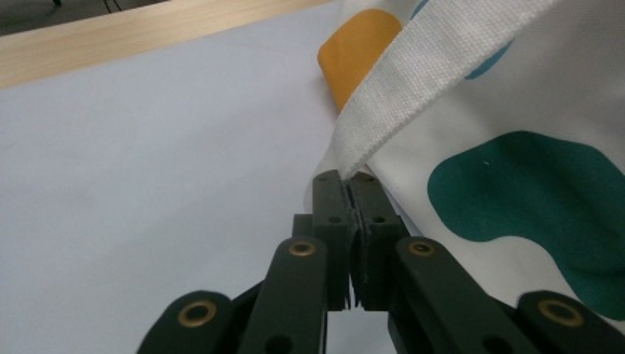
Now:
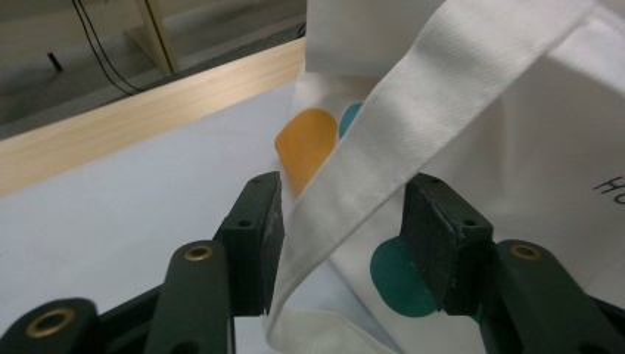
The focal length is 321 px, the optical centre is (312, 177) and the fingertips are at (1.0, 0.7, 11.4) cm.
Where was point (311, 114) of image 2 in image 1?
[369, 15]
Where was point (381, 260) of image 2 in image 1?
[441, 179]
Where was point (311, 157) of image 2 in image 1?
[365, 63]
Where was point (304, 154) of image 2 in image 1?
[357, 60]
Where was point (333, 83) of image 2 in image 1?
out of view
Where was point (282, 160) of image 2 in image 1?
[326, 73]
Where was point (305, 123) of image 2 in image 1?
[361, 26]
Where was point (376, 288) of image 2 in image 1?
[434, 209]
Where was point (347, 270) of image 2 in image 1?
[394, 185]
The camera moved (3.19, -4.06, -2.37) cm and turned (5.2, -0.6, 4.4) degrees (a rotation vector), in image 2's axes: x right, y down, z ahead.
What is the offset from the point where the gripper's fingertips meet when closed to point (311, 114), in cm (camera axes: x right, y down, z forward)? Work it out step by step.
Match in image 1: (369, 15)
Lens distortion: small
With the camera's turn undone = (369, 15) rotated by (-5.2, 0.6, -4.4) degrees = (359, 46)
Disparity in y = 46 − 114 = -68 px
Pixels from centre = 46 − 177 = -131 px
Depth = (focal length × move down − pixels from centre × move ahead) / disparity = (321 × (-4.06) − (-131) × (-2.37)) / (-68) = (-1303.26 − 310.47) / (-68) = -1613.73 / (-68) = 23.7 cm
Right of the camera = (x − centre x) × depth / focal length = (311 − 312) × 23.7 / 321 = -0.1 cm
Down from the camera = (y − centre y) × depth / focal length = (114 − 177) × 23.7 / 321 = -4.7 cm
Offset = (right, down, depth) − fingertips = (-0.1, -4.7, 23.7) − (1.0, 0.7, 11.4) = (-1.1, -5.4, 12.3) cm
Between the fingers? no
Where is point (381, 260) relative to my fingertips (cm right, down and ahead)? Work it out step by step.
Match in image 1: (441, 179)
Lens distortion: small
With the camera's turn undone = (441, 179) rotated by (-5.2, 0.6, -4.4) degrees = (446, 198)
Disparity in x = 446 − 381 = 65 px
Pixels from centre = 446 − 312 = 134 px
Depth = (focal length × move right − pixels from centre × move ahead) / disparity = (321 × 3.19 − 134 × (-2.37)) / 65 = (1023.99 − (-317.58)) / 65 = 1341.57 / 65 = 20.6 cm
Right of the camera = (x − centre x) × depth / focal length = (381 − 312) × 20.6 / 321 = 4.4 cm
Down from the camera = (y − centre y) × depth / focal length = (260 − 177) × 20.6 / 321 = 5.3 cm
Offset = (right, down, depth) − fingertips = (4.4, 5.3, 20.6) − (1.0, 0.7, 11.4) = (3.4, 4.6, 9.2) cm
Between the fingers? no
